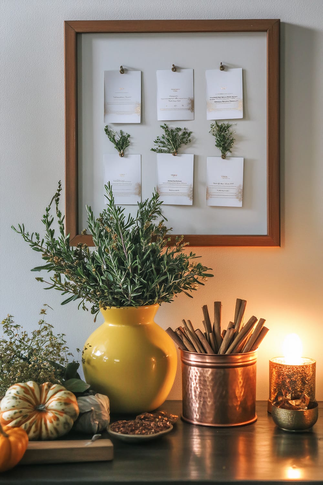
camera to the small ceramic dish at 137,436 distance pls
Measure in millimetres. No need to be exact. 965
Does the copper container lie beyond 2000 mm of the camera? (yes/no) No.
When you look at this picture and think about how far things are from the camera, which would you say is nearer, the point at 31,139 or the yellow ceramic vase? yellow ceramic vase
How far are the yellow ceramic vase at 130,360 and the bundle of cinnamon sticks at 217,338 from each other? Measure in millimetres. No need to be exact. 158
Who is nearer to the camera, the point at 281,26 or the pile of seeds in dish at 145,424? pile of seeds in dish at 145,424
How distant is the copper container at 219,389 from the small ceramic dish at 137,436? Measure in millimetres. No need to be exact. 164
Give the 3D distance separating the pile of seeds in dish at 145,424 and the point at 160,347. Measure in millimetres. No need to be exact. 135
